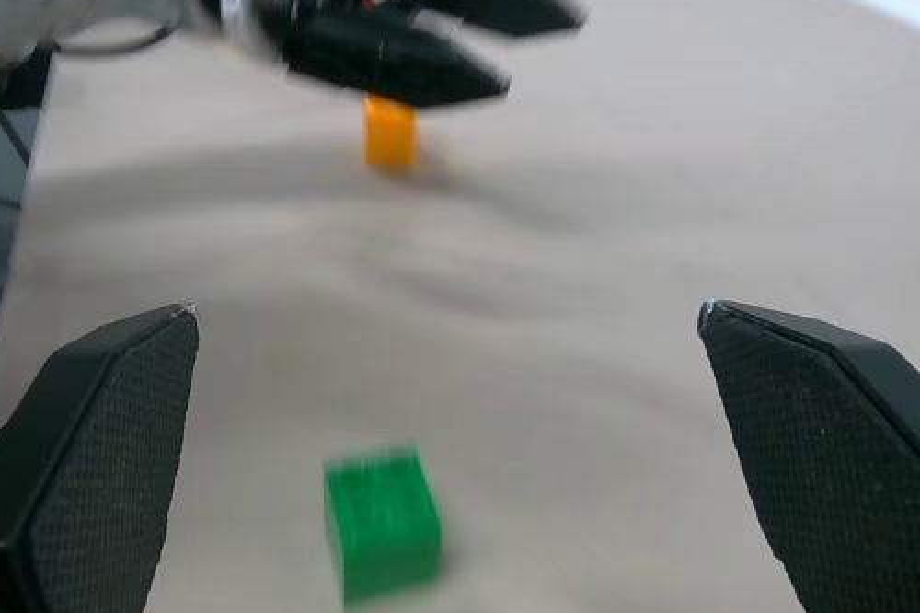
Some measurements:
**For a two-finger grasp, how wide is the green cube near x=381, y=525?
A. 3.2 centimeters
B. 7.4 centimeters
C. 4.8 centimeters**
A

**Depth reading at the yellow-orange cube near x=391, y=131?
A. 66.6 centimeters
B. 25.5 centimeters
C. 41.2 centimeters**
C

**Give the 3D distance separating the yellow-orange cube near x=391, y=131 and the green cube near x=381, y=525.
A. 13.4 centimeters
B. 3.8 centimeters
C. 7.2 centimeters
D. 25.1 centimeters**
D

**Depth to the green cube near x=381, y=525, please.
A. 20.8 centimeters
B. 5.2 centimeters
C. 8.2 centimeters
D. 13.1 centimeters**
A

